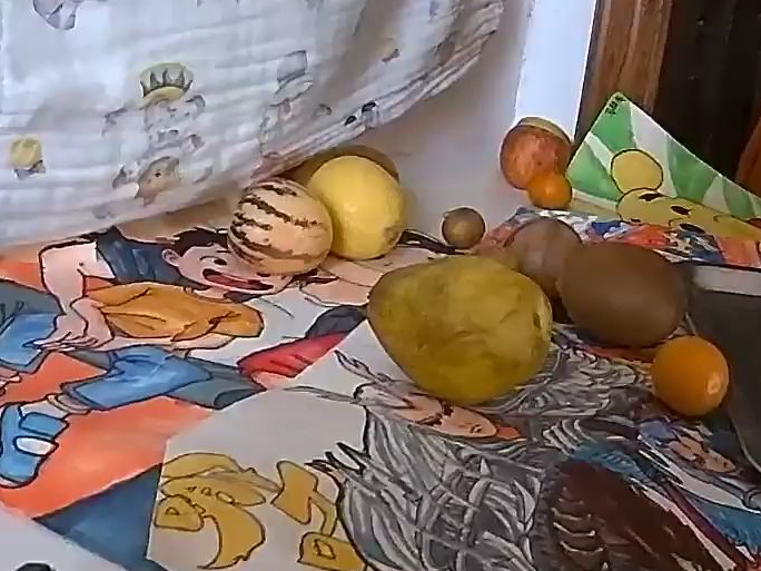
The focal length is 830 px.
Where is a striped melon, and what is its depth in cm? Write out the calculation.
Location: (280, 226)
Edges: (231, 217), (333, 243)
Size in the image = sqrt((333 - 231)^2 + (243 - 217)^2) = 105 px
Actual size: about 5.2 cm
Depth = focal length * actual size / size in the image = 830 * 5.2 / 105 = 41.1 cm
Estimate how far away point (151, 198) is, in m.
0.386
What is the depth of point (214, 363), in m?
0.318
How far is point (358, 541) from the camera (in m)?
0.209
